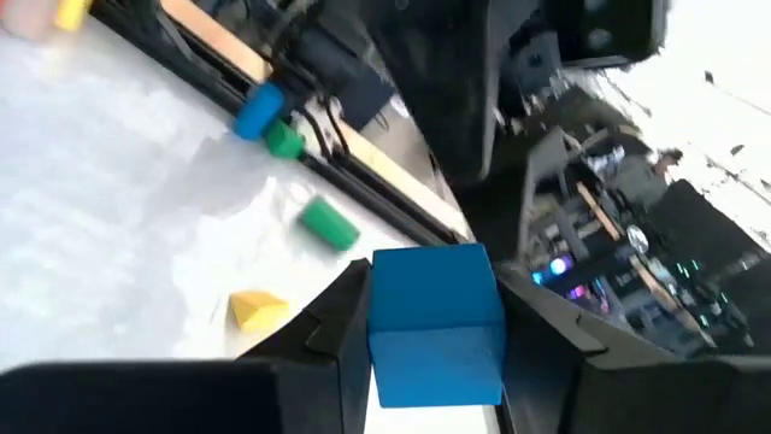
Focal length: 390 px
The overall length of the blue cylinder works out to 0.068 meters.
The width of the blue cylinder is 0.032 meters.
To fit around the yellow block seen at 258,308, the fingers should spread 0.037 meters.
